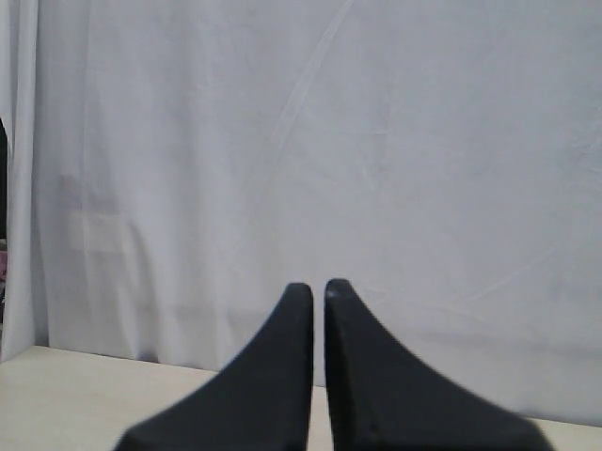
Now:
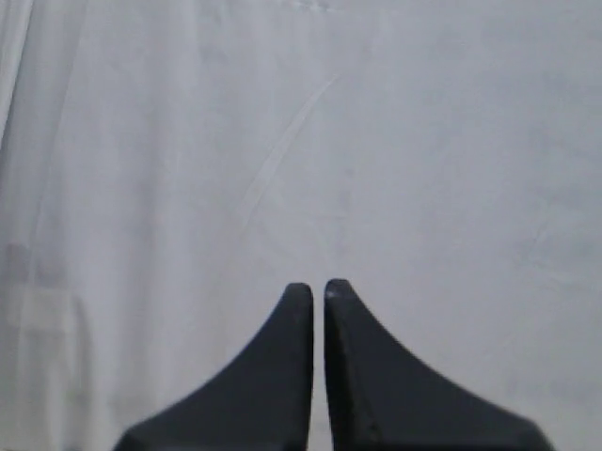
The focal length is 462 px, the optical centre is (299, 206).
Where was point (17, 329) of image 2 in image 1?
[81, 252]
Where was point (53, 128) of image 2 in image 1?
[82, 56]
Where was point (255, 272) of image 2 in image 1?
[295, 193]
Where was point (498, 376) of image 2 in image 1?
[539, 282]
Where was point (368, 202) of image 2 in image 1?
[408, 116]
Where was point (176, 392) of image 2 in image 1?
[231, 302]
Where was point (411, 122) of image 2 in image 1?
[455, 24]
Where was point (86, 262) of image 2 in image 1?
[134, 189]
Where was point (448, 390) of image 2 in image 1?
on the gripper
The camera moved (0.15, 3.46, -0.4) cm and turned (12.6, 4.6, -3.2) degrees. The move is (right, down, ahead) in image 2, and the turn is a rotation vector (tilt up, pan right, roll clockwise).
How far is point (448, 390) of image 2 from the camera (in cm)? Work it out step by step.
Same point in image 1: it moves with the camera, so can't triangulate
Depth ≈ 6.8 cm
